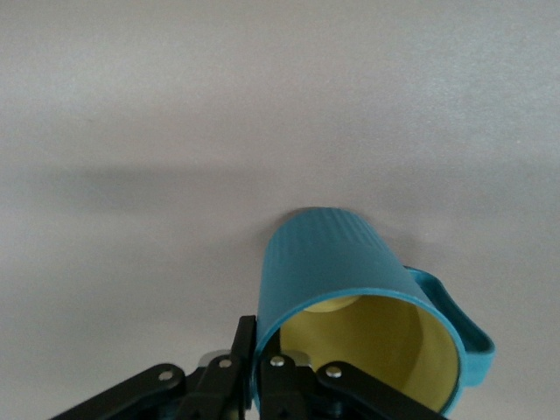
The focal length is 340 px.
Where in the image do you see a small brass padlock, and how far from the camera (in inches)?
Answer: No small brass padlock in view.
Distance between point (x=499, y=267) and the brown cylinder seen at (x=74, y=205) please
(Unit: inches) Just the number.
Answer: No brown cylinder visible.
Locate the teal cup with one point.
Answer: (x=346, y=276)
